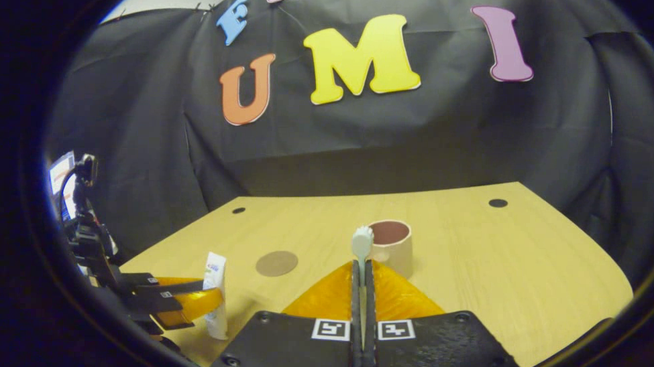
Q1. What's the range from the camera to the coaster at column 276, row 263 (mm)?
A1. 406 mm

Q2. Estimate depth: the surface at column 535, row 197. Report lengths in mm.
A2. 362 mm

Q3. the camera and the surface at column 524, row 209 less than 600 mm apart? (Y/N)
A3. Y

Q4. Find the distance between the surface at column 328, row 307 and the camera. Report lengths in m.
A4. 0.090 m

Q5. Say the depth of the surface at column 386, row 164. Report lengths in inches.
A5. 24.7 in

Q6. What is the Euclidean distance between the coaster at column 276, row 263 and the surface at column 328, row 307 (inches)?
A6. 13.9 in

